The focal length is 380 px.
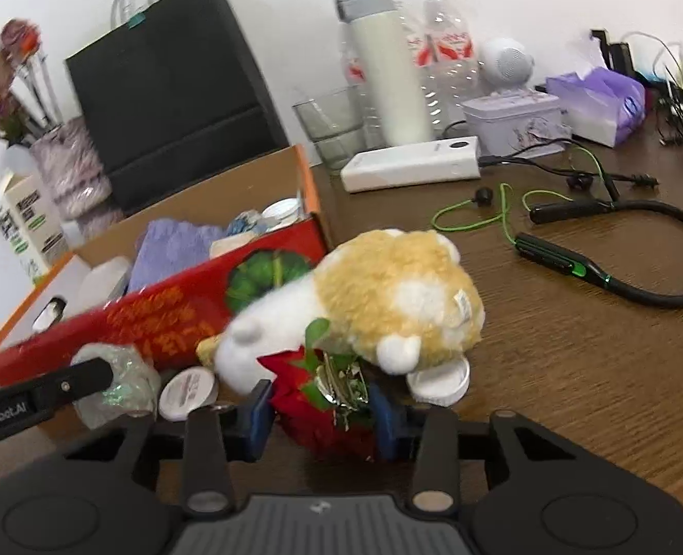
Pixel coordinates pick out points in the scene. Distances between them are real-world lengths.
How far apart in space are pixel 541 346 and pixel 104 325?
25.8 cm

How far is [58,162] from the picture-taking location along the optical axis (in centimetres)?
44.0

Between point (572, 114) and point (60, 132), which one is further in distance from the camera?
point (60, 132)

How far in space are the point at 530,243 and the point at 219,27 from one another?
41.3cm

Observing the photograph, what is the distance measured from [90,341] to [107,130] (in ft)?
1.198

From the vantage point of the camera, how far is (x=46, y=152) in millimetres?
427

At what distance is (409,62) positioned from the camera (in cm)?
38.6

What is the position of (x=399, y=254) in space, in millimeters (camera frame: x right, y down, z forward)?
(21, -8, 138)

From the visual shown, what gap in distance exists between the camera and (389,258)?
13.7cm

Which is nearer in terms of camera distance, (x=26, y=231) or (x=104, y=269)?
(x=104, y=269)

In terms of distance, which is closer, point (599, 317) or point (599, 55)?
point (599, 317)

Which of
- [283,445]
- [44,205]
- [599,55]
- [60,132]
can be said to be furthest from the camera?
[44,205]

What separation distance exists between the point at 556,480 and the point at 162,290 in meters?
0.212

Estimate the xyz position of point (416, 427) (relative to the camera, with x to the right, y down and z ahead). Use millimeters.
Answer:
(20, 39, 94)

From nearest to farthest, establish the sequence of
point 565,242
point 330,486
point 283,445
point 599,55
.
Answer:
point 330,486, point 283,445, point 565,242, point 599,55

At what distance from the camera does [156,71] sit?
40.4 centimetres

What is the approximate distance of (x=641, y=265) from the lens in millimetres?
188

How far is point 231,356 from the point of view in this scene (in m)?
0.176

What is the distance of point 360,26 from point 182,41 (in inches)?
8.67

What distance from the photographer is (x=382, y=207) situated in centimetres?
36.3

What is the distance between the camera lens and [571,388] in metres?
0.147

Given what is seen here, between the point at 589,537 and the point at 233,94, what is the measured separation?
0.498 meters

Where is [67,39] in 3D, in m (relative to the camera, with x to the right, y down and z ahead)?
(-0.453, -0.414, 0.428)
